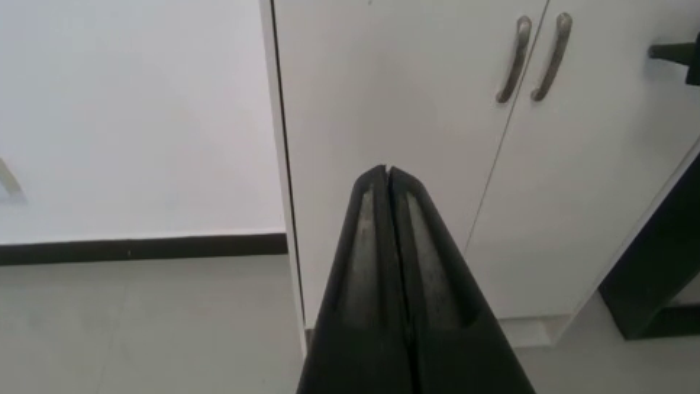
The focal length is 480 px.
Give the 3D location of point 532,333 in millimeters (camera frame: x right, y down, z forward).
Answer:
(362, 271, 942)

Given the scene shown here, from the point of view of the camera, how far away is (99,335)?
928 mm

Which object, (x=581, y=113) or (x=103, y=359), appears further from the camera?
(x=103, y=359)

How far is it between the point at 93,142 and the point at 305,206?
1.544 feet

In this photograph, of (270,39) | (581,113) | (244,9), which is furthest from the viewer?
(244,9)

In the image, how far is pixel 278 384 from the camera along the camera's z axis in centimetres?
87.7

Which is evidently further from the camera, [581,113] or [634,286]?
[634,286]

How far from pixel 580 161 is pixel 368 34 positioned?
0.311 metres

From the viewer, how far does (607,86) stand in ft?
1.578

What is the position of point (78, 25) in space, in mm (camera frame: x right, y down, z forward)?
(-378, -239, 666)

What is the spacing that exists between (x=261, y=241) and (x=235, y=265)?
8.2 cm

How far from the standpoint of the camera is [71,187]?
882 mm

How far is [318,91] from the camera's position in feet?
1.447

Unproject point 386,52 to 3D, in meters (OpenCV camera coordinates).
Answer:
(0.032, -0.127, 0.421)

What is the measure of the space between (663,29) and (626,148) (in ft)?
0.493

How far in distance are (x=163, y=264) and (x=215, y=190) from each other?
0.249 meters

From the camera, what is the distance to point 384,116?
1.556ft

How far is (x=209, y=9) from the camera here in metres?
0.660

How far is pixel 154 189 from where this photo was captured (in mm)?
896

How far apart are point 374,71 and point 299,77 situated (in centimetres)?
6.8

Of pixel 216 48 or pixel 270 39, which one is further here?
pixel 216 48

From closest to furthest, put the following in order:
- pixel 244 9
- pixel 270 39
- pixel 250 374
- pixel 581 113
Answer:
pixel 270 39 < pixel 581 113 < pixel 244 9 < pixel 250 374

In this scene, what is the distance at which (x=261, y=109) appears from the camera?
0.778 meters
